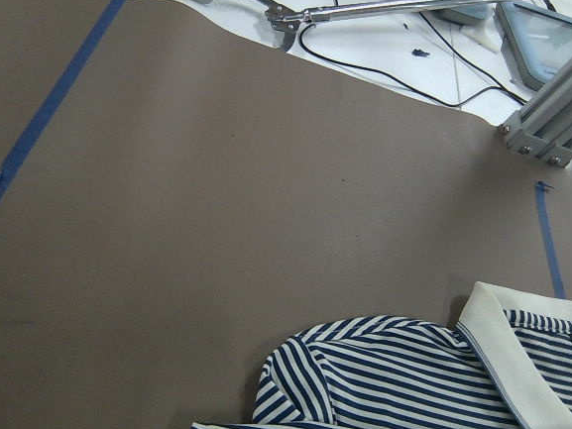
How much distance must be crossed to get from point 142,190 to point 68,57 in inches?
4.92

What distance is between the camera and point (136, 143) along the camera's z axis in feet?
1.033

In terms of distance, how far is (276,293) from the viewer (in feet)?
0.942

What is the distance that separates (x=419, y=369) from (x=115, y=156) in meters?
0.237

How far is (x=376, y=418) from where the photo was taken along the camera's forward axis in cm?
25.6

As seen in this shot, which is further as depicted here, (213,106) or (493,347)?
(213,106)

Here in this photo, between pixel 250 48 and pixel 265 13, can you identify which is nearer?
pixel 250 48

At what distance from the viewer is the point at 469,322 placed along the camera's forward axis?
0.307 meters

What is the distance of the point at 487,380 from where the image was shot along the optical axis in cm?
29.4

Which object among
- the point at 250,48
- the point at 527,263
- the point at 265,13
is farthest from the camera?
the point at 265,13

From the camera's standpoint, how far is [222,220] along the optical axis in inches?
11.94

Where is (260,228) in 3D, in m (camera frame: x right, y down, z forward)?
(-0.017, 0.009, 0.309)

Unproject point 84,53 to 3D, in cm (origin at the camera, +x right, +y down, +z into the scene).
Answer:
(-14.9, -12.0, 34.3)

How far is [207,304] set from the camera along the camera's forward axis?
0.888ft

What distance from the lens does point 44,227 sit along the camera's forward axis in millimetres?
266

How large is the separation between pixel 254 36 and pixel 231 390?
1.516ft

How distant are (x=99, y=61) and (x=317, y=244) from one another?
21.0cm

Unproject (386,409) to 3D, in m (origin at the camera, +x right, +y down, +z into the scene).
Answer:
(0.057, 0.111, 0.260)

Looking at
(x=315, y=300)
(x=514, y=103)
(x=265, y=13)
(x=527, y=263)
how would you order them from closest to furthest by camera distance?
(x=315, y=300)
(x=527, y=263)
(x=265, y=13)
(x=514, y=103)

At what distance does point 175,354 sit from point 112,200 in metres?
0.103

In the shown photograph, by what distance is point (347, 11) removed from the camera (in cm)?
61.4

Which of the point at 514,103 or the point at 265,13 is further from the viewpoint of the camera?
the point at 514,103
